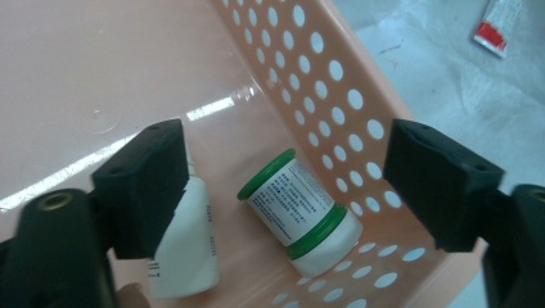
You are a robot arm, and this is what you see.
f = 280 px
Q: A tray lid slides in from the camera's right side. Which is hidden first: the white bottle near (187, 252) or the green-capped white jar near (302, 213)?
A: The green-capped white jar.
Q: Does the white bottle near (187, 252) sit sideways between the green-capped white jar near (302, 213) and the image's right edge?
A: No.
